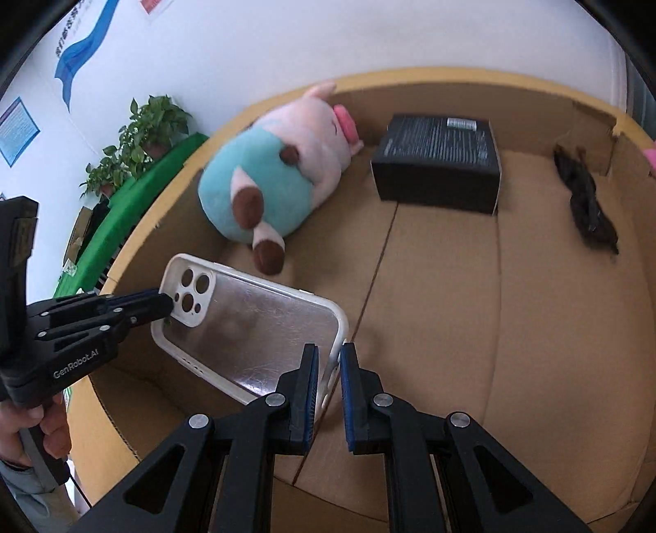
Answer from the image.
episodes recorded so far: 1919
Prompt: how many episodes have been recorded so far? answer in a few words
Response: 1919 episodes

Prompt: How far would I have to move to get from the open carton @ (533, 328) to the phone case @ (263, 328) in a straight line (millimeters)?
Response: 170 mm

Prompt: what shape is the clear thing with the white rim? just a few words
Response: rectangle with rounded corners

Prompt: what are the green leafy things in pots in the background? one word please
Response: plants

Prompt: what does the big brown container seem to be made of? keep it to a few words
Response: cardboard

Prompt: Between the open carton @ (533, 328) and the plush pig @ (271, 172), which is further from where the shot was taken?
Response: the plush pig

